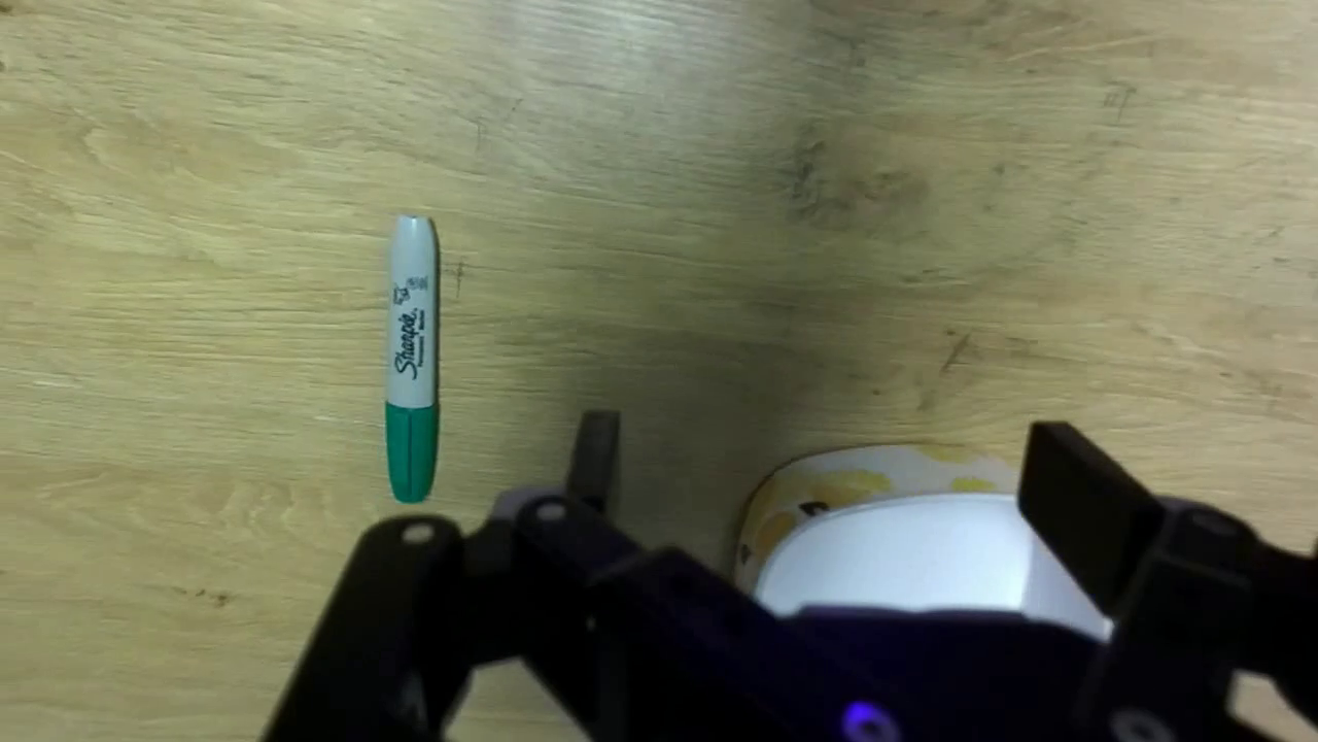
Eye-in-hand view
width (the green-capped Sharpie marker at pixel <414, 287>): 2.2 centimeters.
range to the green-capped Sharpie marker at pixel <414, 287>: 33.2 centimeters.
